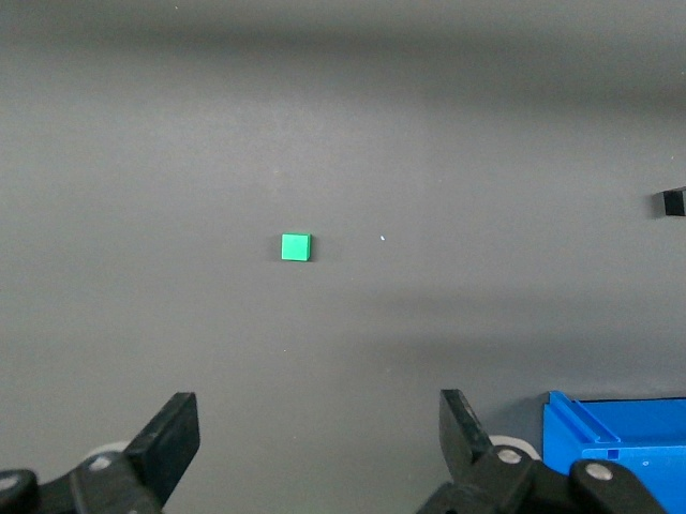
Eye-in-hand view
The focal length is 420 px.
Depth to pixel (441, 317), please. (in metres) 0.617 metres
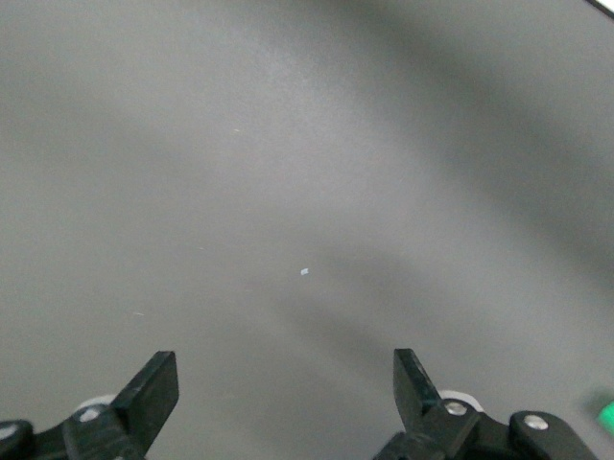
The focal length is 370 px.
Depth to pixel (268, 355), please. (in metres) 0.467 metres
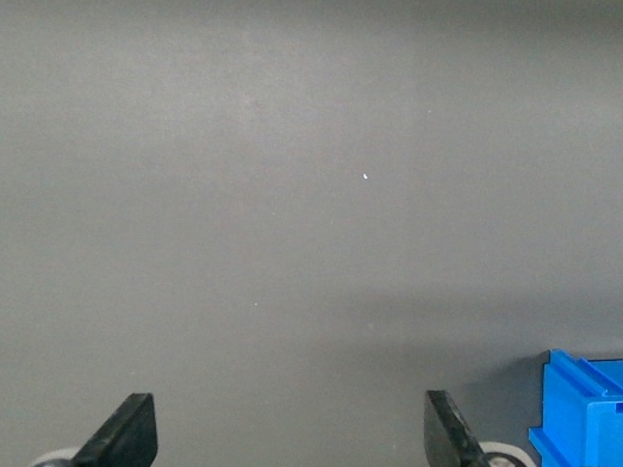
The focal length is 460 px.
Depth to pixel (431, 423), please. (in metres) 0.139 metres
